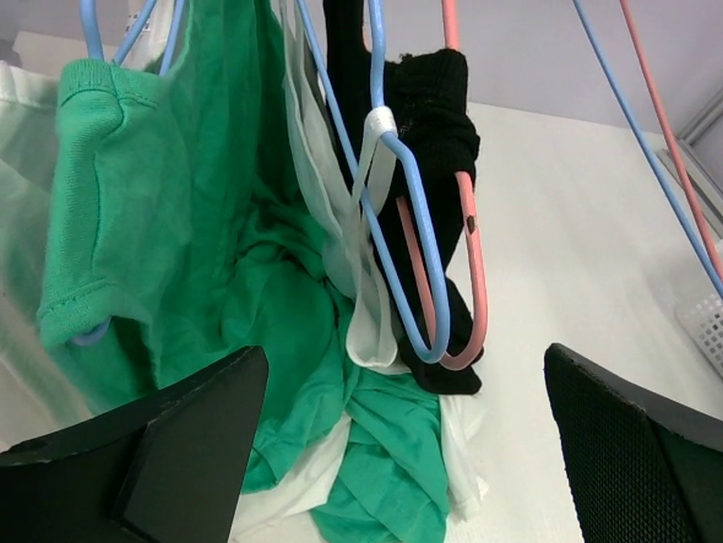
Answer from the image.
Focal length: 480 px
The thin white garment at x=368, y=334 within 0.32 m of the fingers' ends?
yes

